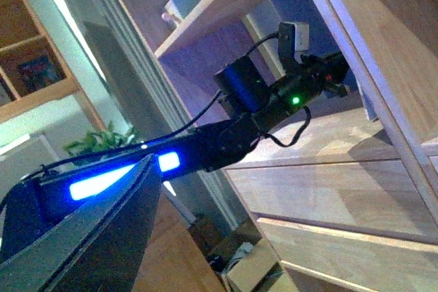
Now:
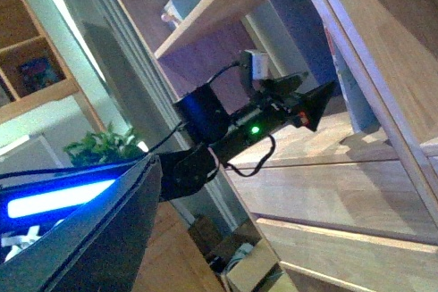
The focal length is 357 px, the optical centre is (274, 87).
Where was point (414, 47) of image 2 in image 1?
[415, 46]
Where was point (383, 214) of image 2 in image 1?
[383, 214]
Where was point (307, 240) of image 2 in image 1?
[308, 240]
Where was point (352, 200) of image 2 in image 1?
[353, 199]
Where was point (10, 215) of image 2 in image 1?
moved
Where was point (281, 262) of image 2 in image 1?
[281, 261]
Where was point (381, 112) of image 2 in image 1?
[381, 110]
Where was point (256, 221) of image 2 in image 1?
[256, 221]
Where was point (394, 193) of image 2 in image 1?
[395, 192]
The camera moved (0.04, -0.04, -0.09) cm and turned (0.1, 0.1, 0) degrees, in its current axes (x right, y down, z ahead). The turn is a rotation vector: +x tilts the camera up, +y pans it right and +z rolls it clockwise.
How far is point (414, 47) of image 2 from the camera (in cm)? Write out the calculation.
In image 1: (415, 46)
Lens distortion: small
Corrected for the turn = (415, 46) rotated by (-0.1, -0.1, 0) degrees = (414, 47)
Shift in x = 414 - 414 = 0 px, too small to triangulate
Depth by eye ≈ 50.0 cm
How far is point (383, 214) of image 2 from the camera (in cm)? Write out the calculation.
In image 1: (383, 214)
Lens distortion: small
Corrected for the turn = (383, 214) rotated by (-0.1, -0.1, 0) degrees = (382, 215)
Shift in x = 382 - 383 = -1 px, too small to triangulate
Depth by eye ≈ 58.2 cm
